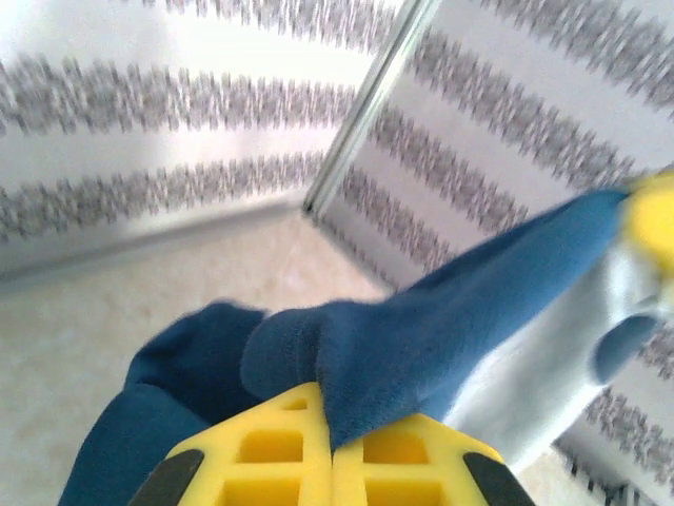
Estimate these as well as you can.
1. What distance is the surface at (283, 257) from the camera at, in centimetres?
68.4 cm
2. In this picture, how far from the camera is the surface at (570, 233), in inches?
4.4 in
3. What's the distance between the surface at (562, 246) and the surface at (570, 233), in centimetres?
0.8 cm
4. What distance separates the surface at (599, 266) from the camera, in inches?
5.2 in
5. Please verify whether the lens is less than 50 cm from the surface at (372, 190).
nope
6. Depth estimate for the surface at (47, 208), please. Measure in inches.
17.7 in
